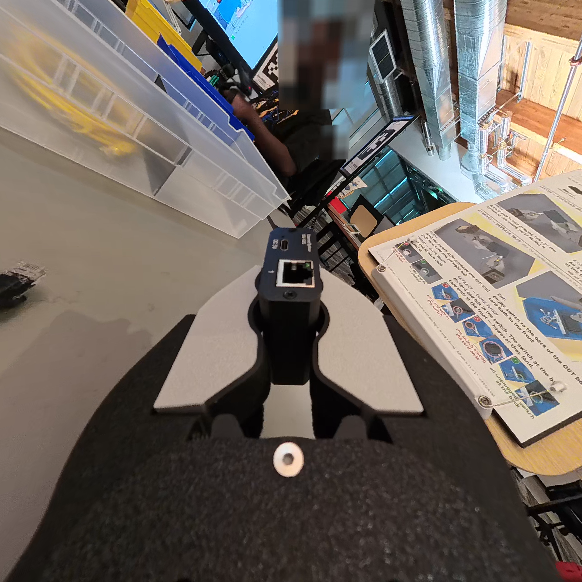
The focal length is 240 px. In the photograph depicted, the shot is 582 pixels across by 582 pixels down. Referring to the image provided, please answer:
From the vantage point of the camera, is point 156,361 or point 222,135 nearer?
point 156,361

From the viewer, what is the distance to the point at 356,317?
0.092 metres

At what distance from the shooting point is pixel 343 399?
2.59 inches

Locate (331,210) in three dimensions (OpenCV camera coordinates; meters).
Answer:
(0.466, -0.924, 2.814)

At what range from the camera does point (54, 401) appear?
0.115 m

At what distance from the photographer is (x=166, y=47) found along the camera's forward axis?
0.616 meters

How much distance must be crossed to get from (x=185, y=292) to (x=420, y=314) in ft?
0.901

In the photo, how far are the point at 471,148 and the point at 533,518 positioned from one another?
5.282 m

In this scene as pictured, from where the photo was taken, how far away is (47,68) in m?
0.170

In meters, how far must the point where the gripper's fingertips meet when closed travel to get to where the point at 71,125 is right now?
0.227

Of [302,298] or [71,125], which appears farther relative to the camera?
[71,125]

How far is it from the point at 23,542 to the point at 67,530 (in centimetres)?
8.4

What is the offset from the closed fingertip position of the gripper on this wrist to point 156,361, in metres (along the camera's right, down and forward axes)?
(-0.040, 0.032, -0.069)

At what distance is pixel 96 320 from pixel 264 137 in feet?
3.571

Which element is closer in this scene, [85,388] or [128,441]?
[128,441]

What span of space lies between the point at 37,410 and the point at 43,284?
0.239 feet

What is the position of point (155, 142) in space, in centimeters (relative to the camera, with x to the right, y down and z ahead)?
(-12.9, -14.0, 23.1)

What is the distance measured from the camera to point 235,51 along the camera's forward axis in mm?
2911

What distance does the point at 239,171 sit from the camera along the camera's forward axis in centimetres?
28.3

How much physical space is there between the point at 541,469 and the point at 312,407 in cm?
22.2

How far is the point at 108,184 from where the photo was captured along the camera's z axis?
23.8 centimetres

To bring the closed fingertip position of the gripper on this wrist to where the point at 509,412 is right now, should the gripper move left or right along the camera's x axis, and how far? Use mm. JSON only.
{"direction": "right", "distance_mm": 226}

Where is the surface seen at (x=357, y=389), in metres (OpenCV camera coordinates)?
(0.018, 0.027, 0.067)

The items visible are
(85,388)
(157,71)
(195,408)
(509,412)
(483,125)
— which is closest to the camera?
(195,408)

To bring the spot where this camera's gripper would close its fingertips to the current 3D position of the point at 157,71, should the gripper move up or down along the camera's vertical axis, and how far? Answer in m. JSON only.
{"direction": "up", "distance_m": 0.293}

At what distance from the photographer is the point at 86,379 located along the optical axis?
0.424ft

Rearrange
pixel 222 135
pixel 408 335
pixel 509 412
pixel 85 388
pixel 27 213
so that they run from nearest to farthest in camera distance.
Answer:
pixel 408 335, pixel 85 388, pixel 27 213, pixel 509 412, pixel 222 135
